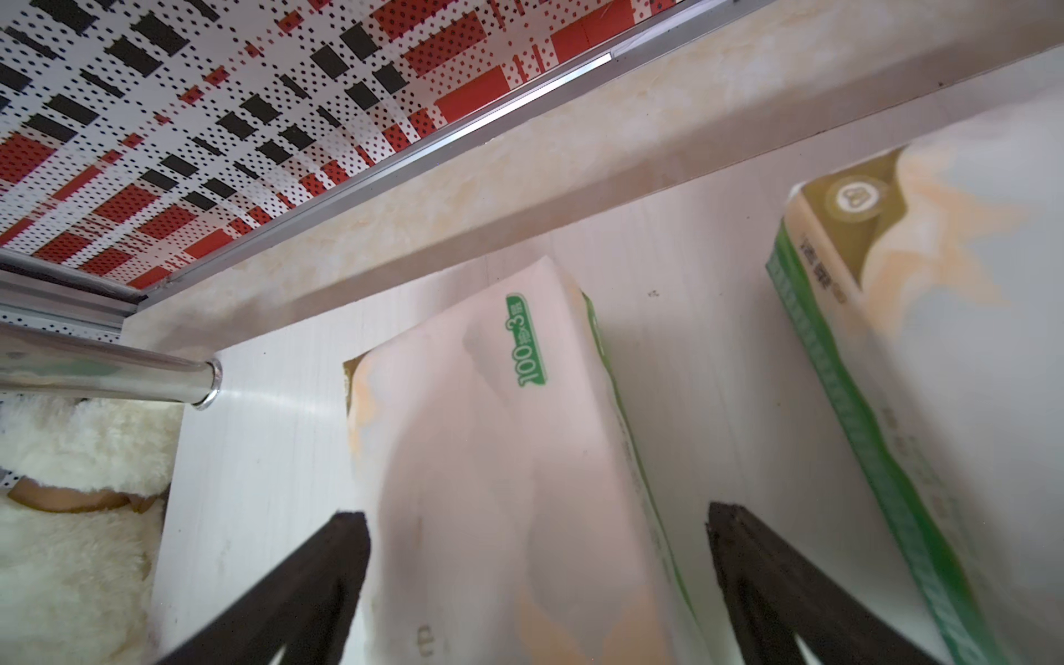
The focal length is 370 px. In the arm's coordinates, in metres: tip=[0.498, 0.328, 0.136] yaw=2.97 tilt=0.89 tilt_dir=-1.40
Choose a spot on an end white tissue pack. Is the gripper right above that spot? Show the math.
End white tissue pack: pixel (522, 566)
Where the gripper would land: (536, 540)
Error right in the image ≈ 0.001 m
Error up in the image ≈ -0.004 m
Image right, in the arm's axes = (cos(yaw), sin(yaw)) = (cos(2.97), sin(2.97)) = (-0.985, 0.171)
Image up, in the arm's axes = (-sin(yaw), cos(yaw)) = (-0.171, -0.985)
Move = error right × image right + error up × image up = 0.001 × (-0.985, 0.171) + (-0.004) × (-0.171, -0.985) = (0.000, 0.004) m
Goal = tip + move = (0.498, 0.328) + (0.000, 0.004) = (0.498, 0.332) m
Distance to move = √(0.000² + 0.004²) = 0.004 m
Lined up (within 0.02 m)? 0.004 < 0.02, so yes
